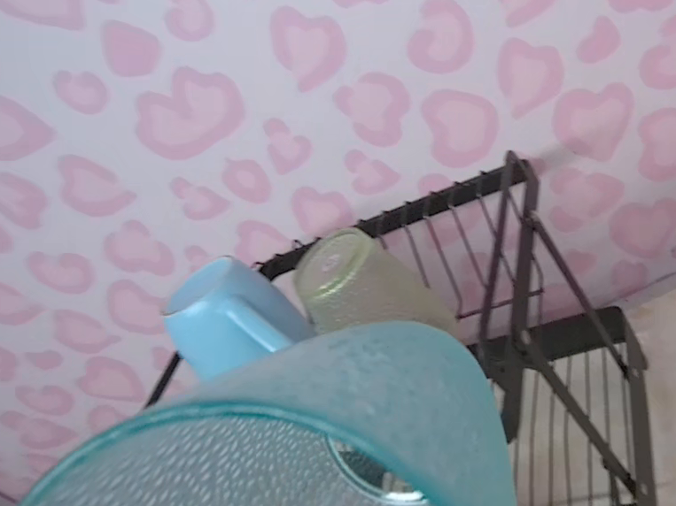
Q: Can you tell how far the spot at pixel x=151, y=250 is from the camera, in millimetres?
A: roughly 659 millimeters
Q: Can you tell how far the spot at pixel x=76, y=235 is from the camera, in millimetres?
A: roughly 660 millimeters
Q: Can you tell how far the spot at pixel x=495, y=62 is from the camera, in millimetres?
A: roughly 478 millimeters
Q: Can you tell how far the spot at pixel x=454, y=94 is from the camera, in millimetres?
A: roughly 502 millimeters
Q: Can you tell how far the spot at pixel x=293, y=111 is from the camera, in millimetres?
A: roughly 542 millimeters
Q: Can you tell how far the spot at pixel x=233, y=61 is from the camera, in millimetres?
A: roughly 527 millimeters
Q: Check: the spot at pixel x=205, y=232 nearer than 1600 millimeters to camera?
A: yes
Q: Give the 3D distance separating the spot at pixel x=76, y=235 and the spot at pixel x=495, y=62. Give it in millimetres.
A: roughly 429 millimeters
